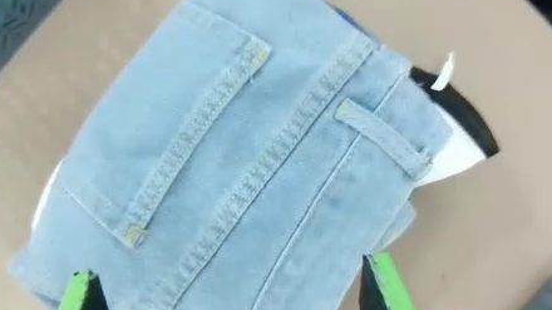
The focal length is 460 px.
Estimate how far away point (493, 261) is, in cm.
30.2
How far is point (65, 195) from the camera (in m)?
0.238
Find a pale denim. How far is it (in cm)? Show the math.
Position in the image: (254, 172)
Endpoints: (100, 100), (337, 307)
Size in pixels = √((337 − 100)² + (307 − 100)²) = 315 px
Actual size ≈ 17.6 cm
Distance = focal length × actual size / size in pixels = 460 × 17.6 / 315 = 25.7 cm
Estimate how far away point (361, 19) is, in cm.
31.8
